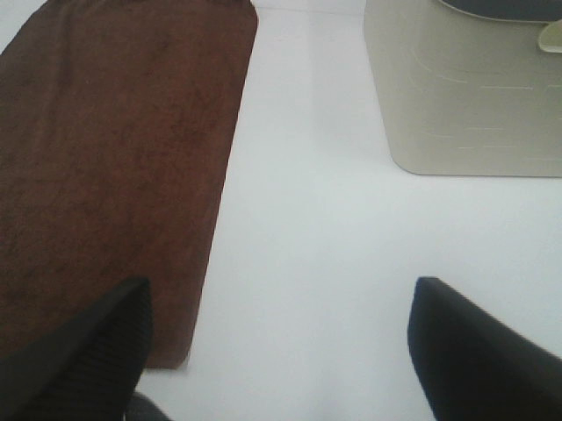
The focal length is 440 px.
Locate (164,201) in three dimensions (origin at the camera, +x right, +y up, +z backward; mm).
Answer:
(-116, -6, -438)

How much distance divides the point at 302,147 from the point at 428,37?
180 millimetres

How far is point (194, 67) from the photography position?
1.852ft

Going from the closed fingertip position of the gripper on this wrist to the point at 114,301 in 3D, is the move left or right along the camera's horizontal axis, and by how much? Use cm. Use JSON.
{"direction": "left", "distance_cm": 3.7}

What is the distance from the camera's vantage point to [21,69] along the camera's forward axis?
21.35 inches

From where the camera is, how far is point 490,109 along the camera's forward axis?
407 mm

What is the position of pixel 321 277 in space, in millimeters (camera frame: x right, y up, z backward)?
(37, -75, -403)

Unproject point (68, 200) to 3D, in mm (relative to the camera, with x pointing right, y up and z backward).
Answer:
(-207, -5, -431)

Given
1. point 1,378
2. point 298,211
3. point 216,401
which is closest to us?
point 1,378

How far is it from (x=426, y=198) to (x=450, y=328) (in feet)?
1.27

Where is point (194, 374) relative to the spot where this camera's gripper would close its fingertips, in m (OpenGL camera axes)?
(-0.068, -0.109, -0.225)

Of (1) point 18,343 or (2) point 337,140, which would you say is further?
(2) point 337,140

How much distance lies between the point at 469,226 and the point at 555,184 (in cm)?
12.8

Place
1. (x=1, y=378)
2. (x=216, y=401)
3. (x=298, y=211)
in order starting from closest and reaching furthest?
1. (x=1, y=378)
2. (x=216, y=401)
3. (x=298, y=211)

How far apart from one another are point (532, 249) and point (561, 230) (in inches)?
1.81

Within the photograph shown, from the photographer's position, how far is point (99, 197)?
1.427 ft

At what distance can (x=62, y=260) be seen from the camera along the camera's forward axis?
392 mm

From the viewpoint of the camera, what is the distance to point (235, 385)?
34.3 cm

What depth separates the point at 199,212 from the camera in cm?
43.3

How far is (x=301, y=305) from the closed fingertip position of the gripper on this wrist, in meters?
0.27

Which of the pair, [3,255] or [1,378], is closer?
[1,378]

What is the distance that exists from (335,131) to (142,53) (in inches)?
10.70

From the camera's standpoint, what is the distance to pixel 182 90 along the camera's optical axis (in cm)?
53.6

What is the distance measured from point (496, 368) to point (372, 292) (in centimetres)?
32.6

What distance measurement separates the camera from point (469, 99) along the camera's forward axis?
0.40 m

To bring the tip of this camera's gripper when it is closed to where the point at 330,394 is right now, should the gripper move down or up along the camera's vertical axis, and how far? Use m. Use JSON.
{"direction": "down", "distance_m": 0.123}

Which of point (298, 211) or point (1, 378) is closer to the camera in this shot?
point (1, 378)
